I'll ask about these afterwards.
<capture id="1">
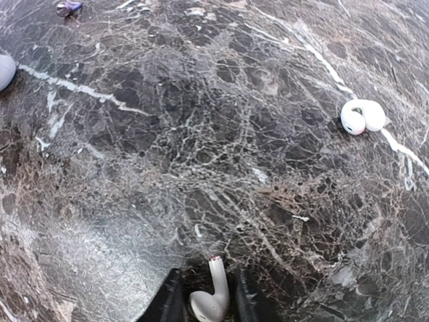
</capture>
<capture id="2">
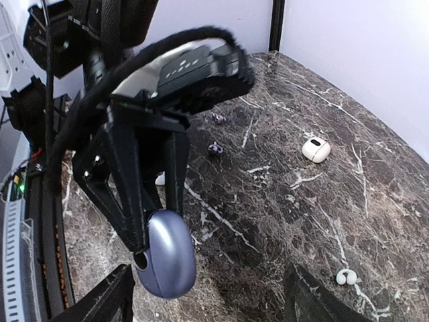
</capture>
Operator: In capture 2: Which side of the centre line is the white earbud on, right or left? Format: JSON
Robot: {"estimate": "right"}
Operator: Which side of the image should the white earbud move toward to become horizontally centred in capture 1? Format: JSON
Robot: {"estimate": "left"}
